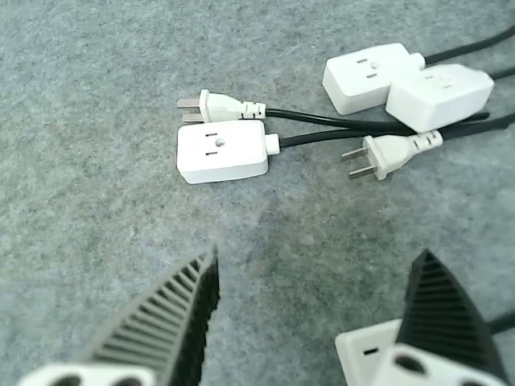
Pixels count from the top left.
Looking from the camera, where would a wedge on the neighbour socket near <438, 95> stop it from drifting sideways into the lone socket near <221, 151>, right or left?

left

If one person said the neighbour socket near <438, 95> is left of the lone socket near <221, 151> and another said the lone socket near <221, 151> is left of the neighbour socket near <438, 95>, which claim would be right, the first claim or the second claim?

the second claim

